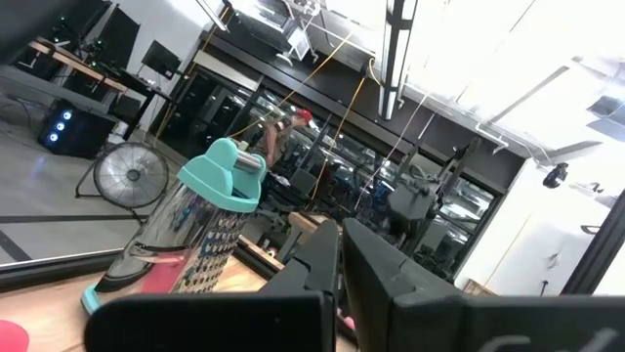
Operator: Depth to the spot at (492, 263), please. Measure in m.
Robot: 4.588 metres
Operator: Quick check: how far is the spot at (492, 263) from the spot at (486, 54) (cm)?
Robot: 293.5 centimetres
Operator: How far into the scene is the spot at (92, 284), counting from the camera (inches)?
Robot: 16.1 inches
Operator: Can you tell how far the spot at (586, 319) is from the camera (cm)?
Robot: 3.6 centimetres
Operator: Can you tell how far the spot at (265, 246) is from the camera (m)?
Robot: 2.859 metres
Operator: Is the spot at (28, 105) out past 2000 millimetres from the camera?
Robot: yes
